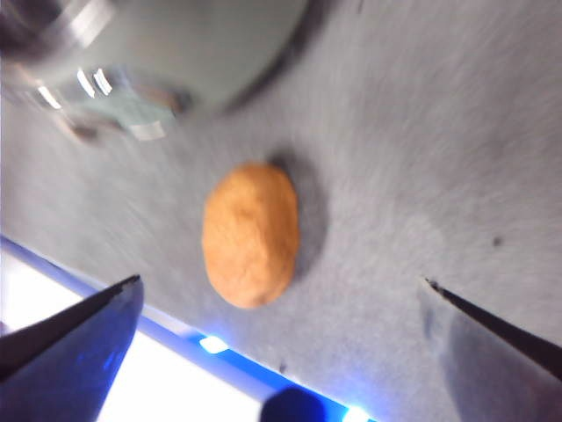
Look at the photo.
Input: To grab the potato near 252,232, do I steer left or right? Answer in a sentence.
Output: The lateral correction needed for the potato near 252,232 is to the left.
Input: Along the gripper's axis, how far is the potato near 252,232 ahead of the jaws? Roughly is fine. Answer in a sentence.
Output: Moving straight along its axis, the tool tip reaches the level of the potato near 252,232 after 103 millimetres.
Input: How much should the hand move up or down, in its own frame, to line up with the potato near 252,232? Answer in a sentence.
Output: The up/down move of the end effector in its own frame that lines it up with the potato near 252,232 is 27 millimetres down.
